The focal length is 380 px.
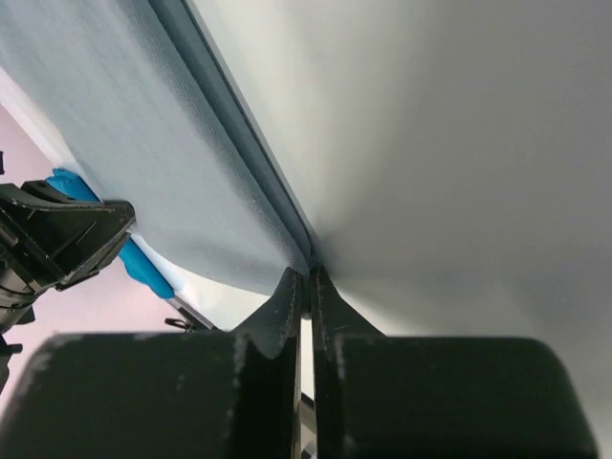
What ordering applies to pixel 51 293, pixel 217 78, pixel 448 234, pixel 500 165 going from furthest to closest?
pixel 51 293
pixel 217 78
pixel 448 234
pixel 500 165

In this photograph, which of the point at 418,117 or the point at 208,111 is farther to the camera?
the point at 208,111

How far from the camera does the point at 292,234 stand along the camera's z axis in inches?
6.48

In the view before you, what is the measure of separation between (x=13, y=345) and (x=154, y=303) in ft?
1.847

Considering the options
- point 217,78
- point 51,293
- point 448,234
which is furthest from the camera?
point 51,293

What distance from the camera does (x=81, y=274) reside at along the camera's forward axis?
1.126 feet

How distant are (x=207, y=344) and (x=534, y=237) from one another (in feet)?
0.237

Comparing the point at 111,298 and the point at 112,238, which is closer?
the point at 112,238

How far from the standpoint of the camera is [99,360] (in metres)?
0.040

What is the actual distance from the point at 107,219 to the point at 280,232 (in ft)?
0.784

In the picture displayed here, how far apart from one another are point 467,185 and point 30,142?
850mm

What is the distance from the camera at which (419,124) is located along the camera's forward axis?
82 millimetres

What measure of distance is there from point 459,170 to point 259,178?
9.5 centimetres

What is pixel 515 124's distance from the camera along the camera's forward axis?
6.8 cm

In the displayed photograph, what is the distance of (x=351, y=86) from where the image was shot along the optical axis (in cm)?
8.9

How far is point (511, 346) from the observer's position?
40 millimetres

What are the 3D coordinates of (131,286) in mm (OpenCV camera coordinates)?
(-419, 148, 864)

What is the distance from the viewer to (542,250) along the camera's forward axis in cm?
8.0

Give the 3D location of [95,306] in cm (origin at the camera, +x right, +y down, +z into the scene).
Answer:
(-47.9, 18.6, 81.6)

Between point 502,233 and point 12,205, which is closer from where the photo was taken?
point 502,233

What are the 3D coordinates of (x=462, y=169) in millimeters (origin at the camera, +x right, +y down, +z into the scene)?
(33, -12, 82)

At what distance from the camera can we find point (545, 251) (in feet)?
0.262

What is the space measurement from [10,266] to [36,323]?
548 millimetres
